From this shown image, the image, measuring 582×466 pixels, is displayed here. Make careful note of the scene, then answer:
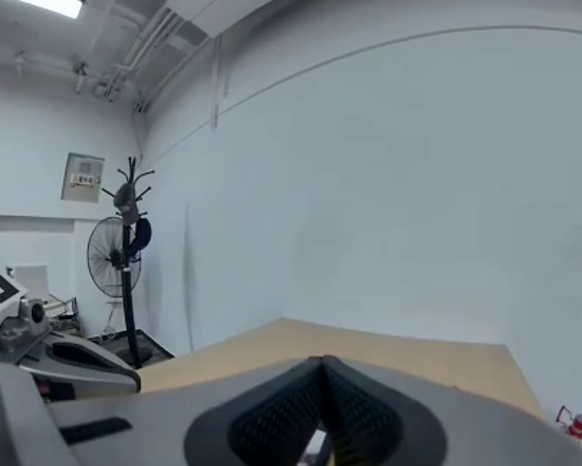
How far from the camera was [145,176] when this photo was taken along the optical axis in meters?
2.459

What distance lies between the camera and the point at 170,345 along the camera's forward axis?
1.888 m

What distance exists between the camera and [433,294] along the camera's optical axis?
0.693 m

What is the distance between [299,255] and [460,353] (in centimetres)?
80.1

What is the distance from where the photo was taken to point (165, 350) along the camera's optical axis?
1947 mm

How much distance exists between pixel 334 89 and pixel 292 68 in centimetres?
40.6

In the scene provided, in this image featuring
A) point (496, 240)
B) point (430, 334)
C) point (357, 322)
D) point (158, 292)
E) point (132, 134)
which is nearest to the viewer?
point (496, 240)

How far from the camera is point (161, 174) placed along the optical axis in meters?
2.143

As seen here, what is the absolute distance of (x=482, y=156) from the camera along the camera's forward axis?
2.015 feet

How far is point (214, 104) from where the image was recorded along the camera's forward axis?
1637 mm

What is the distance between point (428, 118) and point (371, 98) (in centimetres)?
29.2

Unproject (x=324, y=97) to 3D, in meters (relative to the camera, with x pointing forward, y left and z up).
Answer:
(1.053, -0.158, 0.725)

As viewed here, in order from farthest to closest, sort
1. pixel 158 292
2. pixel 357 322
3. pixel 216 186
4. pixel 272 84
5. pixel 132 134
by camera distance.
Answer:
pixel 132 134
pixel 158 292
pixel 216 186
pixel 272 84
pixel 357 322

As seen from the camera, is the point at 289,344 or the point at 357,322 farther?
the point at 357,322

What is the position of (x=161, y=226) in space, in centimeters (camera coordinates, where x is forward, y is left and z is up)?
(202.7, 127.7, 7.8)

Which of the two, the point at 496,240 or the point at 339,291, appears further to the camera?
the point at 339,291

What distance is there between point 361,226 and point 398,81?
70.8cm

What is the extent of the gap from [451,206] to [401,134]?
37.0cm

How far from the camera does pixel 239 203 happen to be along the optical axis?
1.349 meters

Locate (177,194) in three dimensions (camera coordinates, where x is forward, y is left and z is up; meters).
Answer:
(1.862, 1.014, 0.347)

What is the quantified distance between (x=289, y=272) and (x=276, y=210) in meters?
0.337

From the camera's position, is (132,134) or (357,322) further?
(132,134)

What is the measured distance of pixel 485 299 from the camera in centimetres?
57.6
